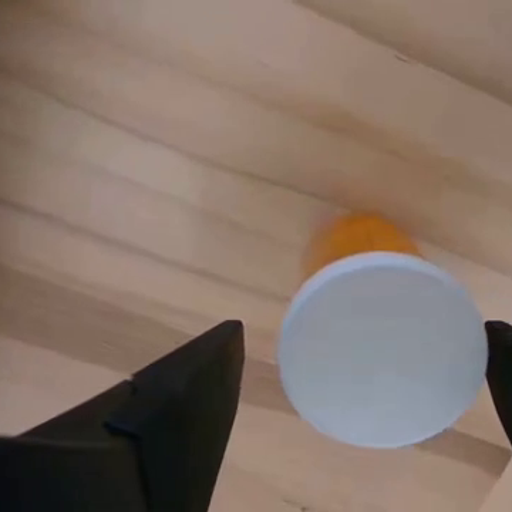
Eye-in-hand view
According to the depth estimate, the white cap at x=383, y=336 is 99 mm from the camera.
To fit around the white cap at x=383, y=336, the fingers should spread 45 mm.
